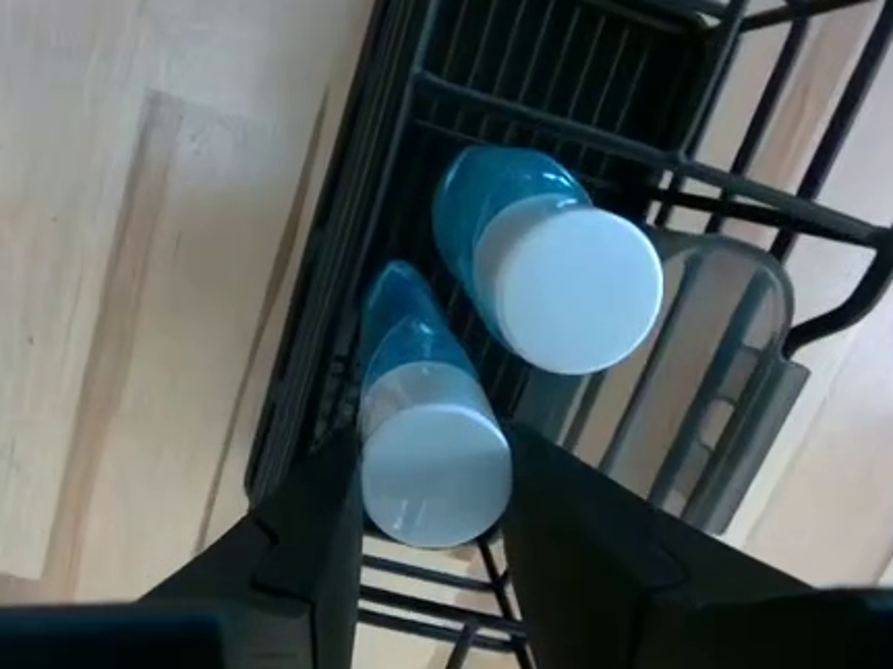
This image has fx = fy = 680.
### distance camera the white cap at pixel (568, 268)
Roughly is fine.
approx. 9 cm

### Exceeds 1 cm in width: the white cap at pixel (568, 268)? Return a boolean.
true

